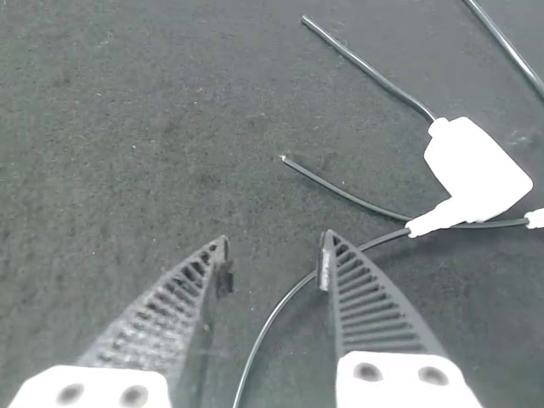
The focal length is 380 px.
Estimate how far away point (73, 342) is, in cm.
17.9
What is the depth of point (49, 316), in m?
0.185
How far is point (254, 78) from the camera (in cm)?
25.2
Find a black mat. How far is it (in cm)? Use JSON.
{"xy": [127, 102], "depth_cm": 24.8}
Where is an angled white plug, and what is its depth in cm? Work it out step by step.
Position in the image: (472, 166)
Endpoints: (450, 120), (473, 221)
Size in the image = √((473 - 450)² + (221 - 120)²) = 104 px
True size ≈ 5.5 cm
Depth = focal length · true size / size in the image = 380 · 5.5 / 104 = 20.1 cm
